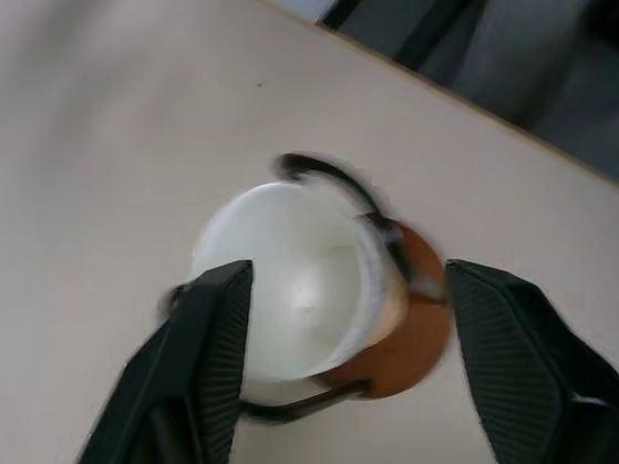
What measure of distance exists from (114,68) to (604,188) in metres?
0.37

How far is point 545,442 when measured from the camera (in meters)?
0.06

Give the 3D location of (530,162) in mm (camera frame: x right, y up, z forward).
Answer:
(122, 38, 242)

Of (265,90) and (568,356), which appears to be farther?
(265,90)

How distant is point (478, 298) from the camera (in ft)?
0.28

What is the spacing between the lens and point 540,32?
32.8 centimetres

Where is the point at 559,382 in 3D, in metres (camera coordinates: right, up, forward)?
(0.035, -0.021, 0.060)

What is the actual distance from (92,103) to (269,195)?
0.28 meters

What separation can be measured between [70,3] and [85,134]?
0.441 feet

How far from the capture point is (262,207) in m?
0.18

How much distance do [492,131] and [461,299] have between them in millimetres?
189

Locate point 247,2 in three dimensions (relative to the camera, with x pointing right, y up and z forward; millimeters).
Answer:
(-47, 175, 334)

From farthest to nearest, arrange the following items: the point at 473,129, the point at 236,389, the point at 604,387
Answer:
the point at 473,129, the point at 236,389, the point at 604,387

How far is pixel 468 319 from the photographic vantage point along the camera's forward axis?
0.09 metres

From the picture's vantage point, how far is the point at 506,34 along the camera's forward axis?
0.34 metres

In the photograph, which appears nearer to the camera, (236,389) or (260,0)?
(236,389)

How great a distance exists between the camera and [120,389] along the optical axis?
62 millimetres

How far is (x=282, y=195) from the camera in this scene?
178 mm

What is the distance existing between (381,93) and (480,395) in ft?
0.76

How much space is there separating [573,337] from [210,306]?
0.06 metres

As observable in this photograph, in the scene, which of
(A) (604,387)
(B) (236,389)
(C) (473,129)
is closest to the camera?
(A) (604,387)

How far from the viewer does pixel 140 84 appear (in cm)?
35.7
